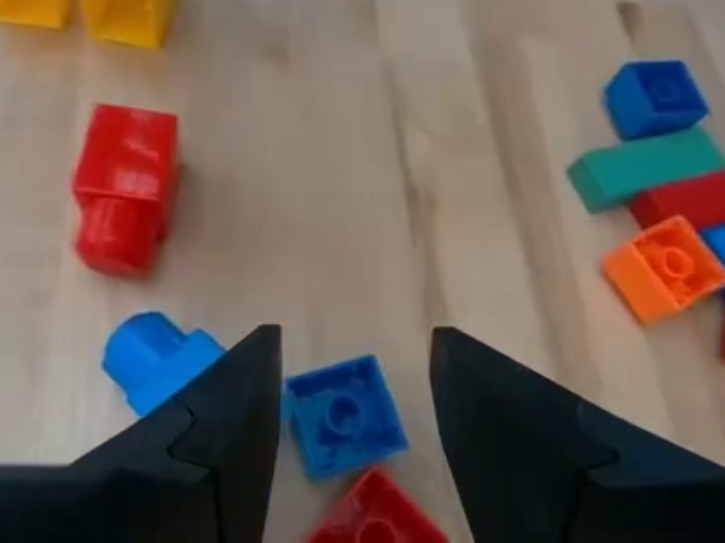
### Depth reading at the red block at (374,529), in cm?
17.6 cm.

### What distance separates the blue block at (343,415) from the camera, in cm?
18.8 cm.

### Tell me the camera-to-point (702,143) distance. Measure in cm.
27.8 cm.

